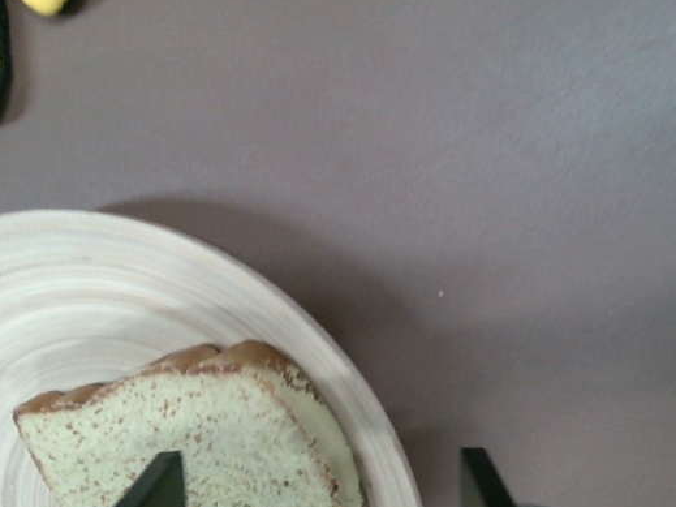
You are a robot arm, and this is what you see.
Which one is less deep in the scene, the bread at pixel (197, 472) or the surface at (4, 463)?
the bread at pixel (197, 472)
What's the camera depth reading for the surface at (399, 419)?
21.8 cm
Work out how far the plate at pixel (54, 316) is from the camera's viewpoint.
21.6 cm
